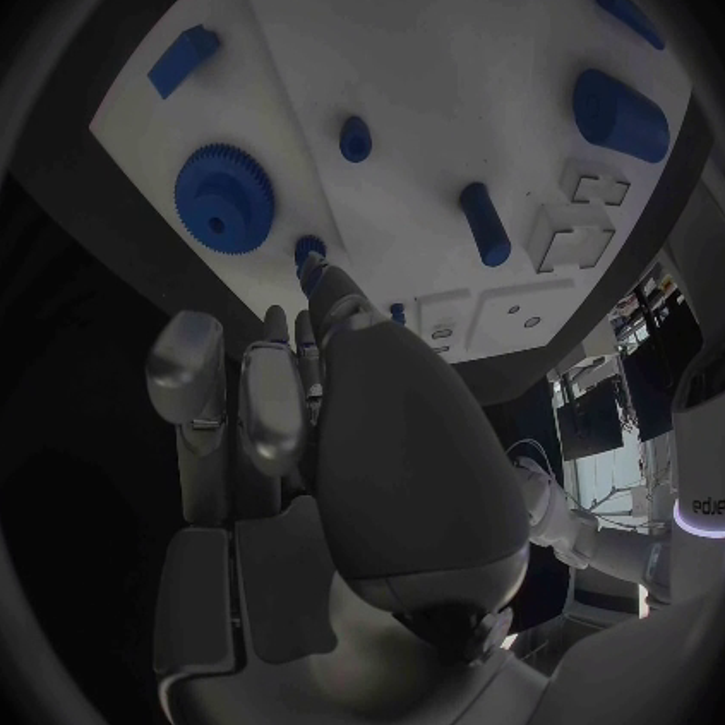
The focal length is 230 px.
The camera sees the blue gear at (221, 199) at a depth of 0.09m.
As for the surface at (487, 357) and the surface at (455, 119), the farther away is the surface at (487, 357).
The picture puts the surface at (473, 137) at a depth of 0.08m.
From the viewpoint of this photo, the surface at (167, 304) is 0.19m away.
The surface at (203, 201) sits 0.09m from the camera.
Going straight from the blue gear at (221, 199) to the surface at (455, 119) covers 0.12m.
